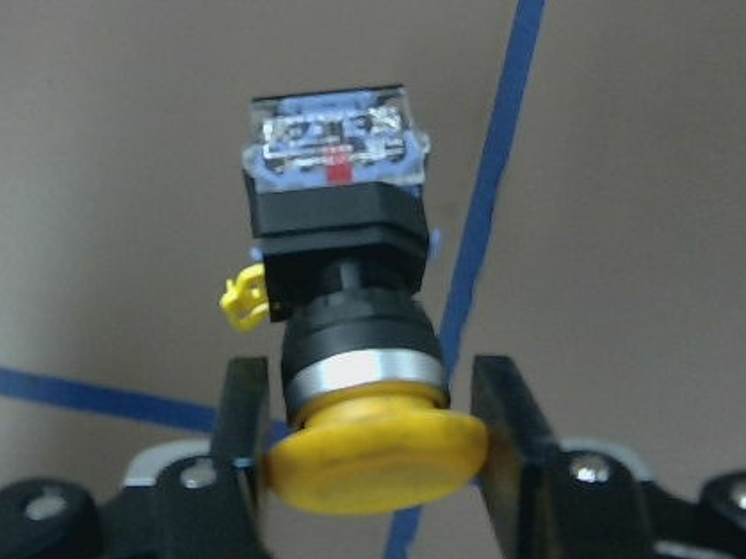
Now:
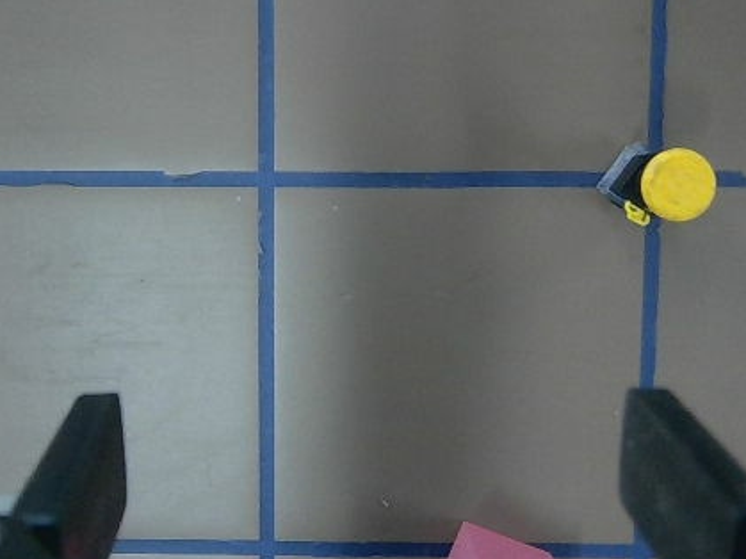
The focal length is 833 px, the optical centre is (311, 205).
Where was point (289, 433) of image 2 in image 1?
out of view
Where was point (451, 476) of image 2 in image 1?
out of view
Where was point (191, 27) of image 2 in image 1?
out of view
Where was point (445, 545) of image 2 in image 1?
out of view
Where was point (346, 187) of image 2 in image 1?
out of view
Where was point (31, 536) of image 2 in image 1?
on the gripper
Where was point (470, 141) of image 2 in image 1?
[118, 339]
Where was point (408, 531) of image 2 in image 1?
out of view
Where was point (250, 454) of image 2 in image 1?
out of view
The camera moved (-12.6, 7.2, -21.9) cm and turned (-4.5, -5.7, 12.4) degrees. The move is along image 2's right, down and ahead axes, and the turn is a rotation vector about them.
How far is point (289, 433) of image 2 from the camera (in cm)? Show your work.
In image 1: out of view, so can't triangulate
Estimated depth ~ 52.7 cm
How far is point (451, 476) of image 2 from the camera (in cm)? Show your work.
In image 1: out of view, so can't triangulate
Estimated depth ~ 52.7 cm
